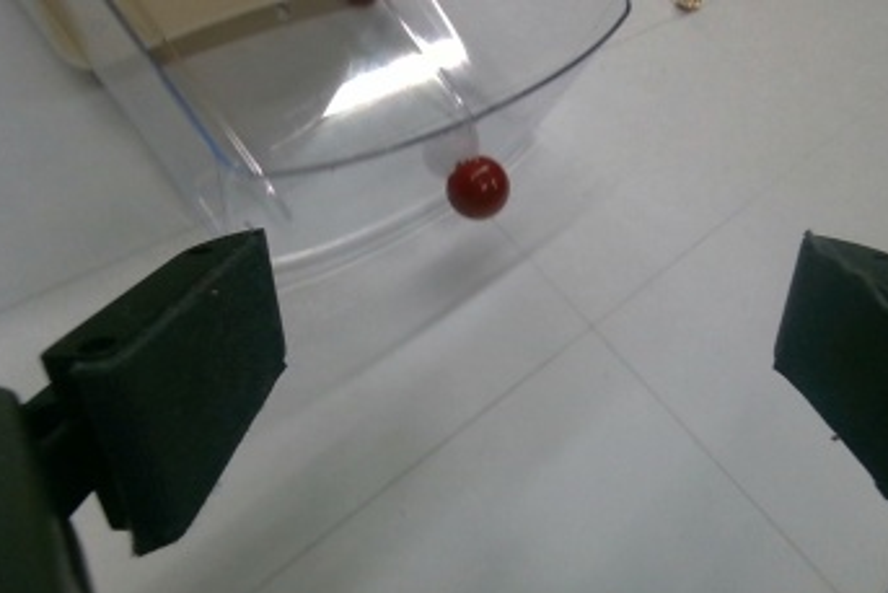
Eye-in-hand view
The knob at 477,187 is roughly 1.7 centimetres across.
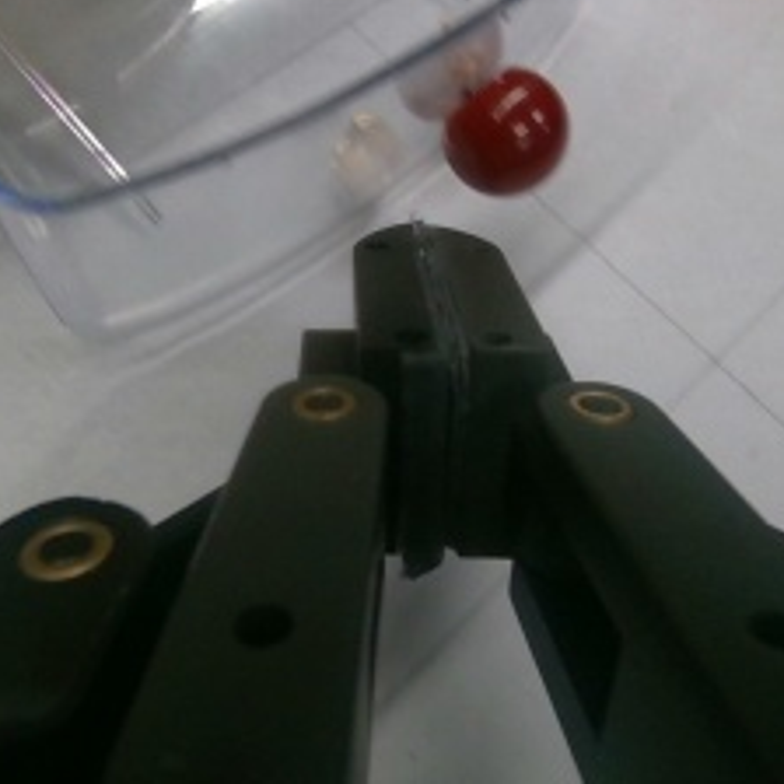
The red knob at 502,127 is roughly 1.7 centimetres across.
